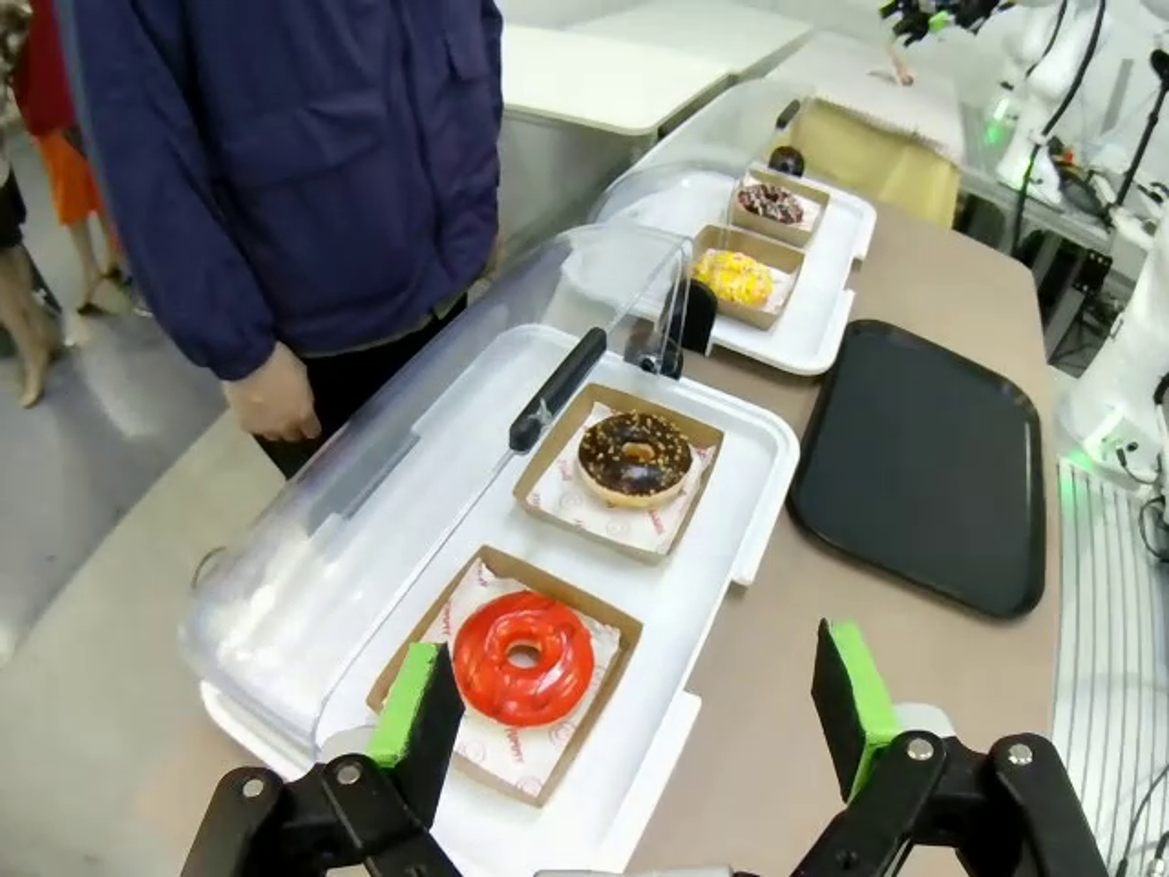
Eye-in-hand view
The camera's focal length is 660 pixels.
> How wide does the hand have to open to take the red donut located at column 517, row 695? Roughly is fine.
4 inches.
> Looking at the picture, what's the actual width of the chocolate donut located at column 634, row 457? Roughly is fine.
4 inches.
